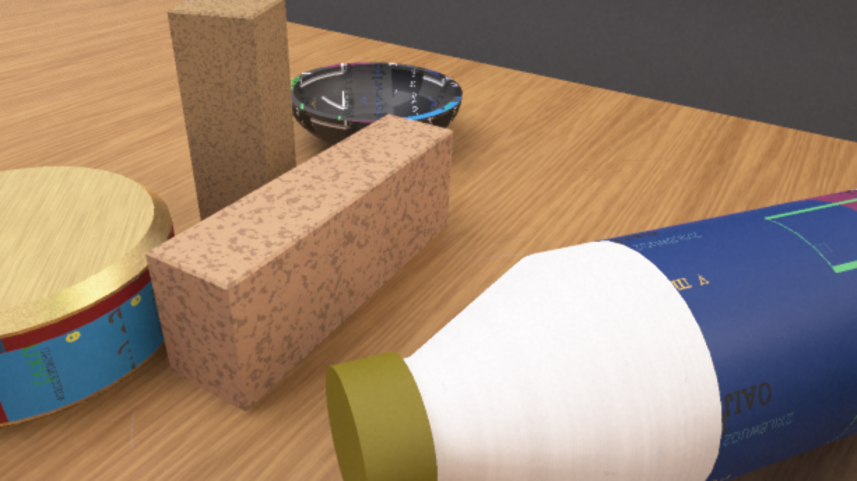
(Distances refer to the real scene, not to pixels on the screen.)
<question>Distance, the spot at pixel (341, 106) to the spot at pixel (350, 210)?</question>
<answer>16.1 centimeters.</answer>
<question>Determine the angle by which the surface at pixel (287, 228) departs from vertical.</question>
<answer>90°.</answer>
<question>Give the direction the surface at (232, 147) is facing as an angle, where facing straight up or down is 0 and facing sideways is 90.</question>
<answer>90°.</answer>
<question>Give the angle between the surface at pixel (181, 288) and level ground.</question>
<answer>90°.</answer>
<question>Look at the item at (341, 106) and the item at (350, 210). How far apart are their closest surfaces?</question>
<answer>2.6 centimeters.</answer>
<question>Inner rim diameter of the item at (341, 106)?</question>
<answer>7.6 centimeters.</answer>
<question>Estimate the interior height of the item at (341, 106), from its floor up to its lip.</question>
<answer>2.1 centimeters.</answer>
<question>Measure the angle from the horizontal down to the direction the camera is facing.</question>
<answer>32°.</answer>
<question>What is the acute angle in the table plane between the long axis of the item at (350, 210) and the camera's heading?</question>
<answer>28°.</answer>
